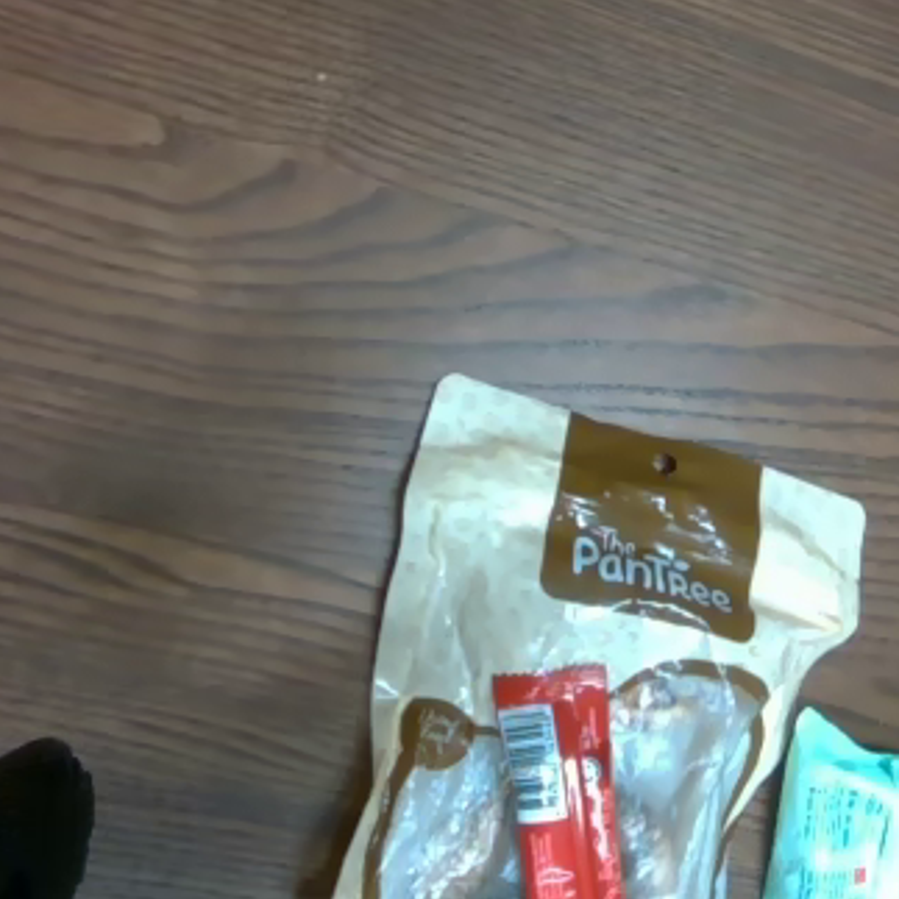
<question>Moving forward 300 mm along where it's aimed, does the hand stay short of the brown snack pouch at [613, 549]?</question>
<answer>no</answer>
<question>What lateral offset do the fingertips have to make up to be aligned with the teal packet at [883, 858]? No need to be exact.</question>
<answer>10 cm right</answer>
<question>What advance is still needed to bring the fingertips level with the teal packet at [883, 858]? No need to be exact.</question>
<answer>approx. 13 cm</answer>
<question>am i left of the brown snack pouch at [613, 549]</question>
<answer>yes</answer>
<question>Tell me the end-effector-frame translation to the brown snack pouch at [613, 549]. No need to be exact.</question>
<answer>2 cm right, 7 cm down, 16 cm forward</answer>
